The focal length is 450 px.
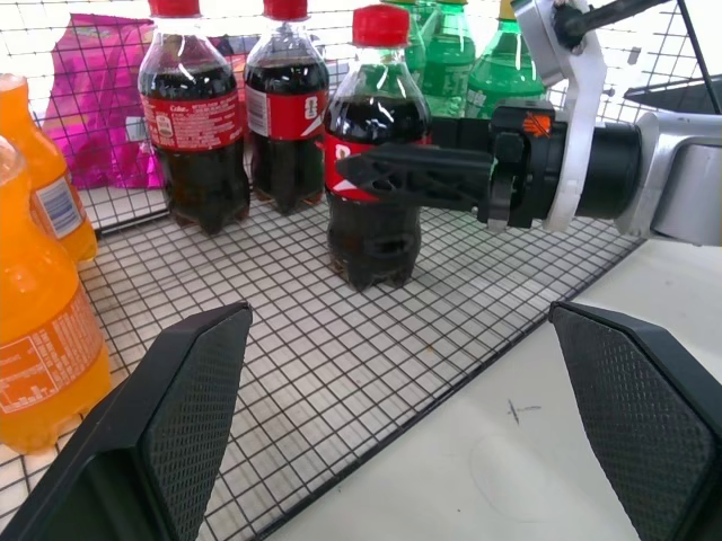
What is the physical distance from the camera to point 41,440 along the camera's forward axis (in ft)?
0.618

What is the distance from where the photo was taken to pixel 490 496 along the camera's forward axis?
0.611 ft

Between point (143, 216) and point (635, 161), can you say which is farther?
point (143, 216)

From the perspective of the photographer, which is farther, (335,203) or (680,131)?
(335,203)

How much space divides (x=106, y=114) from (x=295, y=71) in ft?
0.587

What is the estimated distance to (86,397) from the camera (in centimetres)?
19.4

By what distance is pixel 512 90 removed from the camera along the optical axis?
0.315 meters

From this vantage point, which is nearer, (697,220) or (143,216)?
(697,220)

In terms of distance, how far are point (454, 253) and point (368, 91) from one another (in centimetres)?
14.2

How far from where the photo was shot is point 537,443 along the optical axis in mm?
206

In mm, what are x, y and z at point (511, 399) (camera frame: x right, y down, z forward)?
(77, 64, 225)

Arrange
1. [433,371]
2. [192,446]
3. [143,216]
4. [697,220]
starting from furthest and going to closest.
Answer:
[143,216]
[433,371]
[697,220]
[192,446]

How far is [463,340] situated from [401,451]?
8.1 cm

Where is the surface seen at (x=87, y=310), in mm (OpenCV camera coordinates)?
(-117, 16, 190)

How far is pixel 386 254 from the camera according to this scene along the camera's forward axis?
0.889ft

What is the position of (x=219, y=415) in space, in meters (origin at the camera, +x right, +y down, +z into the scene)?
(-0.026, 0.027, 0.083)

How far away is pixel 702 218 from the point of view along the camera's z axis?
0.191 metres

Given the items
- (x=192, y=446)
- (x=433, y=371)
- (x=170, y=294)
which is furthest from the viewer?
(x=170, y=294)

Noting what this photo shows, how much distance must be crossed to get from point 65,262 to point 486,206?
18.3cm

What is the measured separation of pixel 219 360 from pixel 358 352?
168 mm

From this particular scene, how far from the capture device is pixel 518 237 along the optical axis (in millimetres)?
351

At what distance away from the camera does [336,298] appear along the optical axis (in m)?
0.282

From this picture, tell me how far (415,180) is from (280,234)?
153 millimetres
